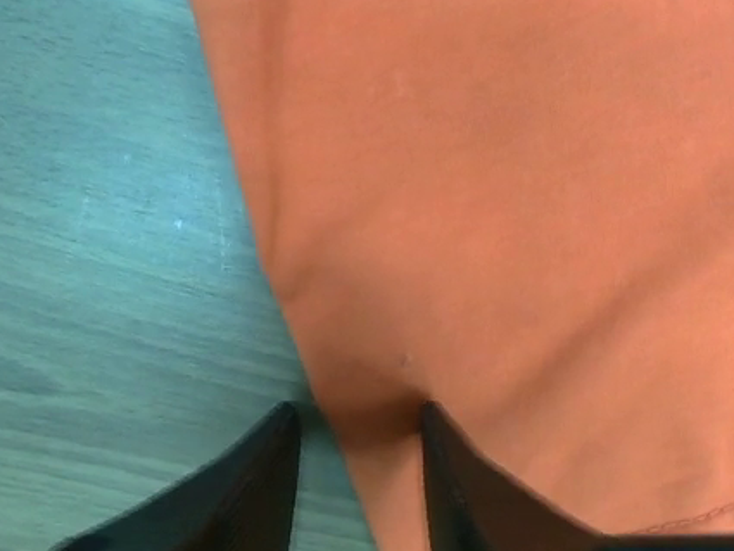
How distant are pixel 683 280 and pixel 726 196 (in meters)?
0.019

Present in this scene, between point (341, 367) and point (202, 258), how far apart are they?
0.037 meters

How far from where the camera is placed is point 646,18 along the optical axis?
125 mm

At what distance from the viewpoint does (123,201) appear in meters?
0.136

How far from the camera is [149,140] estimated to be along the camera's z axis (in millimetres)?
132

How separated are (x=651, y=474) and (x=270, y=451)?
98 mm

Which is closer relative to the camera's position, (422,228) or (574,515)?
(422,228)

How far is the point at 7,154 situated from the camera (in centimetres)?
13.3

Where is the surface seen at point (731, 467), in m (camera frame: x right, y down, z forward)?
(0.088, 0.046, 0.156)

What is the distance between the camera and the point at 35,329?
14.5 cm

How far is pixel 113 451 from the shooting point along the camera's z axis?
0.155m

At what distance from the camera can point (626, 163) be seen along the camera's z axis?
0.133m

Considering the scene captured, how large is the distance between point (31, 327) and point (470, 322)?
3.68 inches

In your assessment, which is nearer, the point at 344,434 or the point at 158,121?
the point at 158,121

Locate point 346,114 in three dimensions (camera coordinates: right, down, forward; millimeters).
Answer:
(-4, -30, 130)

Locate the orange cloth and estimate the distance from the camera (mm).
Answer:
(605, 206), 136 mm

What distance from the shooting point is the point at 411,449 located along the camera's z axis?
6.10 inches

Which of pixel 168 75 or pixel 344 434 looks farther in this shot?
pixel 344 434
